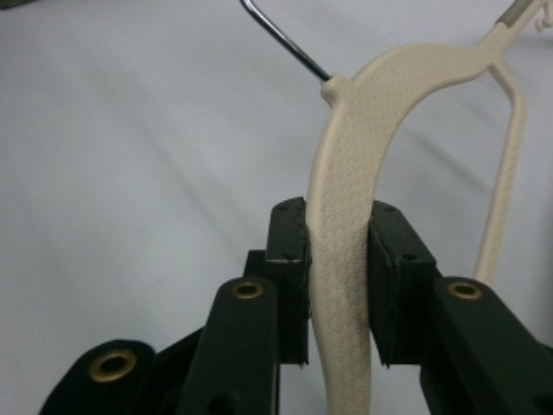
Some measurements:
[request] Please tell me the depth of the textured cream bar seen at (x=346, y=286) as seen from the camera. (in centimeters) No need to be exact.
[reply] ~9 cm
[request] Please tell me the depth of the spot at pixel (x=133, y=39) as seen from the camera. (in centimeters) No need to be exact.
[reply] ~25 cm
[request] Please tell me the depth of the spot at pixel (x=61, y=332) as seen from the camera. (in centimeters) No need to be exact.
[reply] ~15 cm
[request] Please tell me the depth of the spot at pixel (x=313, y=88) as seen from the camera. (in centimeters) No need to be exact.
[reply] ~22 cm
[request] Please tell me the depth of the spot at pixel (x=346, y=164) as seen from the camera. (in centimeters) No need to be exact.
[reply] ~8 cm
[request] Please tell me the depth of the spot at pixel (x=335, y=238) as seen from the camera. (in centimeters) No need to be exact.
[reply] ~8 cm
